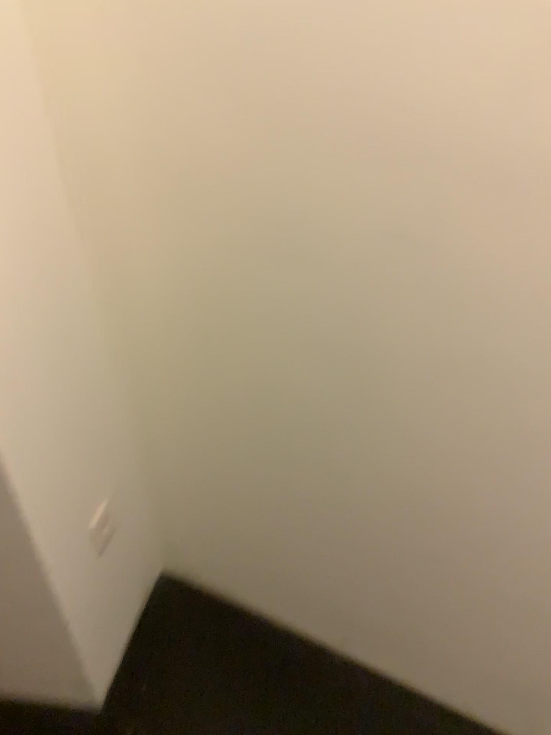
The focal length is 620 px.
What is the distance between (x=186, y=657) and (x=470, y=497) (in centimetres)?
85

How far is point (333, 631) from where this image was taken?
138 centimetres

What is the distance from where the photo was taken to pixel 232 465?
51.0 inches

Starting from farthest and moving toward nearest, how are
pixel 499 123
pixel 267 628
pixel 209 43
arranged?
1. pixel 267 628
2. pixel 209 43
3. pixel 499 123

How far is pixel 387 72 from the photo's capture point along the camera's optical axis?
0.75 metres

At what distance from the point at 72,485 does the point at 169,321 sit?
0.38 m

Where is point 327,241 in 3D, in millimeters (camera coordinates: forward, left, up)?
(908, -78, 174)

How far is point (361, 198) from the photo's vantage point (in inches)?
33.3

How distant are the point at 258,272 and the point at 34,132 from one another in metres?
0.45

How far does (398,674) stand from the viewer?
1.33 meters

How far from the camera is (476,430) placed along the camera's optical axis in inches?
36.4

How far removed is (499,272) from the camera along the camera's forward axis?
788 millimetres

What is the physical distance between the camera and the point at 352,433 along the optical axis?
42.0 inches

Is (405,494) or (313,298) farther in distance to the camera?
(405,494)

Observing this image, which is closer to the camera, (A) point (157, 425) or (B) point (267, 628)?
(A) point (157, 425)

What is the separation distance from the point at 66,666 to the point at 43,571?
29 cm

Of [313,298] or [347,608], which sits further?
[347,608]

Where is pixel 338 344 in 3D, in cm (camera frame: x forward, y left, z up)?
(99, -10, 2)

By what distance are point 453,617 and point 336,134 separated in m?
0.88

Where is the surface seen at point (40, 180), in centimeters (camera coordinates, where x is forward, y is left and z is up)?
(107, 40, 31)

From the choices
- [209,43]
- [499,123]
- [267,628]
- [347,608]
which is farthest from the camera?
[267,628]

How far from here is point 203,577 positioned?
5.18 ft

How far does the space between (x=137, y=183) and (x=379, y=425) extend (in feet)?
1.89
